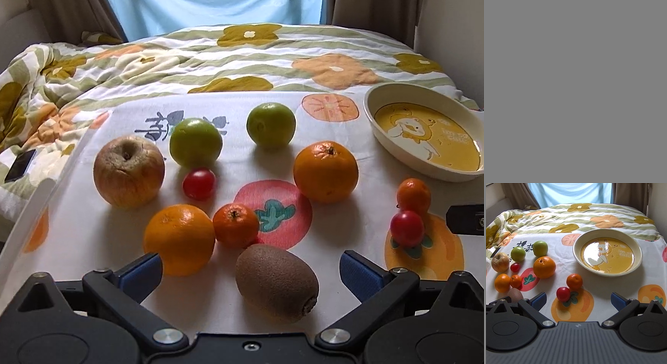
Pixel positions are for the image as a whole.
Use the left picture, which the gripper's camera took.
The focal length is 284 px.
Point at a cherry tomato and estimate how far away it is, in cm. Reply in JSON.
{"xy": [199, 184], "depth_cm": 26.2}
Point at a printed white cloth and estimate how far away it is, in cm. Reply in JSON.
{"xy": [333, 242], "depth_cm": 23.5}
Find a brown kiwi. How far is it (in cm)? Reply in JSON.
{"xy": [276, 282], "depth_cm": 17.6}
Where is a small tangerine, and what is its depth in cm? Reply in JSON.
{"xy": [236, 225], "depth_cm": 22.0}
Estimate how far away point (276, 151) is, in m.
0.317
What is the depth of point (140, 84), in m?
0.880
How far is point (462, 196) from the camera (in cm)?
25.8
